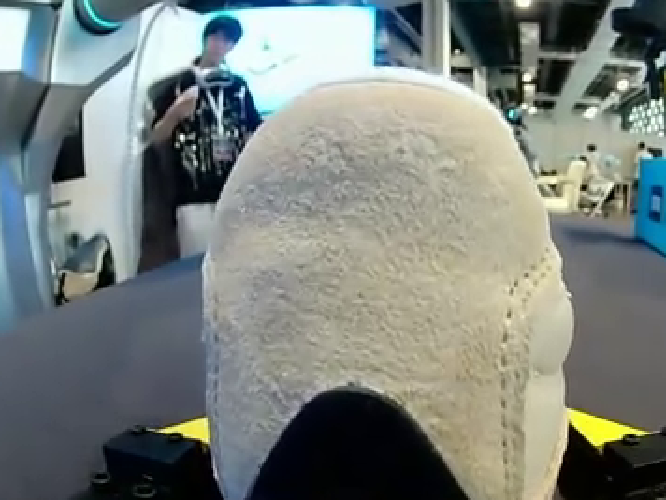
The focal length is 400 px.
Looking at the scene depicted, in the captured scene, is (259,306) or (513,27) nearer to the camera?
(259,306)

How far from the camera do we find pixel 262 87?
6.905ft

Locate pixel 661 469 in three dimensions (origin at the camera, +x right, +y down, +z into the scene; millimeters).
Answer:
(62, 44, 48)

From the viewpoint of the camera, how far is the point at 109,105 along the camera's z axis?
242.0cm

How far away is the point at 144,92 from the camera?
8.746 feet

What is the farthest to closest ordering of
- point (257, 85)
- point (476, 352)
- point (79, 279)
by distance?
1. point (257, 85)
2. point (79, 279)
3. point (476, 352)

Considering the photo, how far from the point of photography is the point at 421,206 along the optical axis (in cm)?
6.0

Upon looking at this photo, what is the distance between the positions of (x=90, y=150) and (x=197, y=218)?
131.6 cm

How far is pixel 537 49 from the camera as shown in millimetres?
5507

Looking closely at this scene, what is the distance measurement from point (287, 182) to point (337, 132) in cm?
1.2

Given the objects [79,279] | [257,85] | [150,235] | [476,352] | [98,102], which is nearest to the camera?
[476,352]

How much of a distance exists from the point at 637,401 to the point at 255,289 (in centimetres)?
18.9

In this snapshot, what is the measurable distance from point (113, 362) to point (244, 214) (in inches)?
8.44

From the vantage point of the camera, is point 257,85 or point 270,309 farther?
point 257,85

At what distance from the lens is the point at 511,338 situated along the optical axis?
5.6 centimetres

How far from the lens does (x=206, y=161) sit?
178.1 cm

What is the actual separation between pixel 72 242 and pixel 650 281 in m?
2.490

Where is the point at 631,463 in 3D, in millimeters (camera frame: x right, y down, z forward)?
(56, 42, 52)

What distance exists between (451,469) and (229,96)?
202.1 cm

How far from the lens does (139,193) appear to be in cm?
283.1

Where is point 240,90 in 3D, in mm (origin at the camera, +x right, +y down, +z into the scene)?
(-497, -804, 1869)

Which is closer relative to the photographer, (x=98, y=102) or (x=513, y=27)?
(x=98, y=102)

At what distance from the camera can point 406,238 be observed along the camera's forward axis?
6.0 cm
